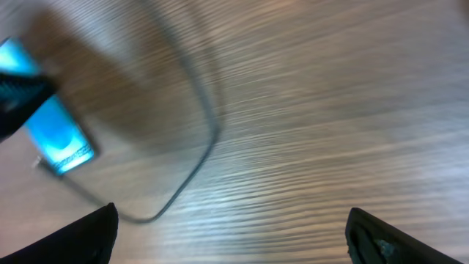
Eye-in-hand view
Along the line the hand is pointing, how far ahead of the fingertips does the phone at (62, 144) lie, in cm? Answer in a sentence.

To be level with the phone at (62, 144), the gripper must still advance 17.1 cm.

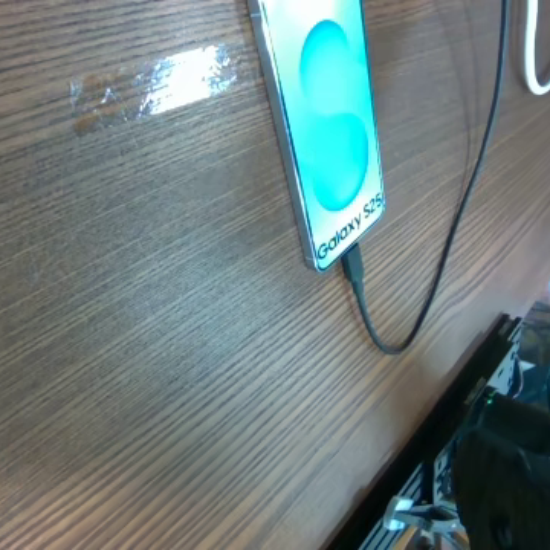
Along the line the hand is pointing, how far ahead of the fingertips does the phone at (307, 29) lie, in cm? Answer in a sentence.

To be level with the phone at (307, 29), the gripper must still advance 17.4 cm.

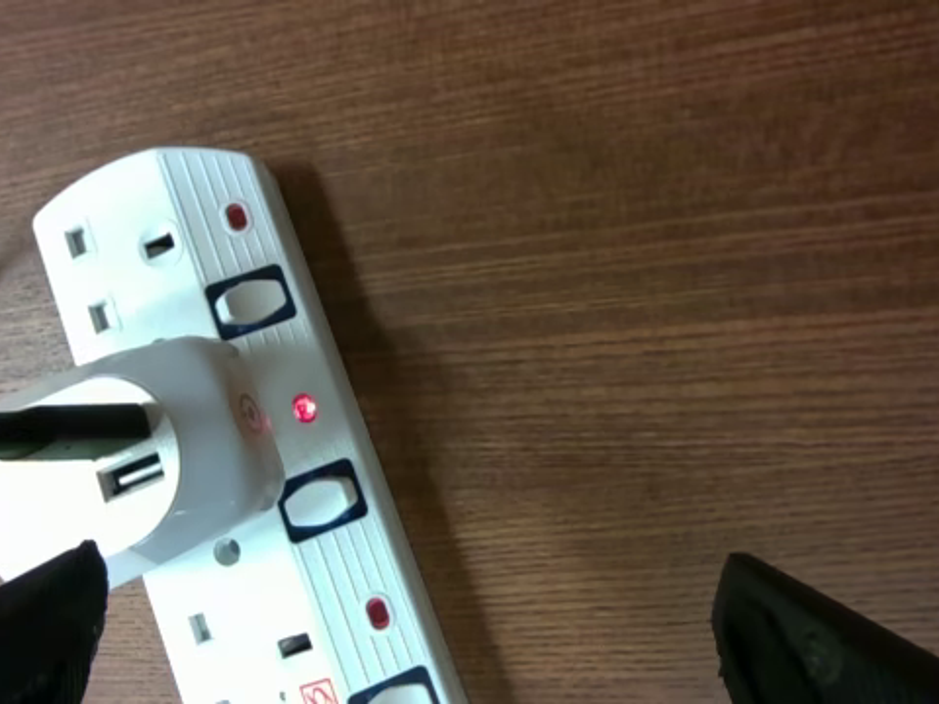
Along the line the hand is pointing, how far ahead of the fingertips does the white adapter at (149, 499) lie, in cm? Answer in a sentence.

To be level with the white adapter at (149, 499), the gripper must still advance 3.1 cm.

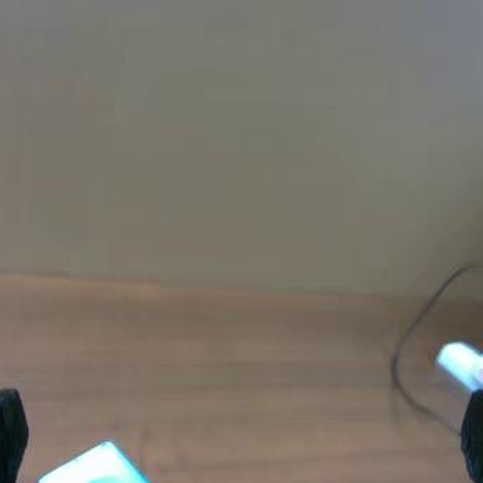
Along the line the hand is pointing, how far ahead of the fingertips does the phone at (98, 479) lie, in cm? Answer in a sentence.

To be level with the phone at (98, 479), the gripper must still advance 16.7 cm.

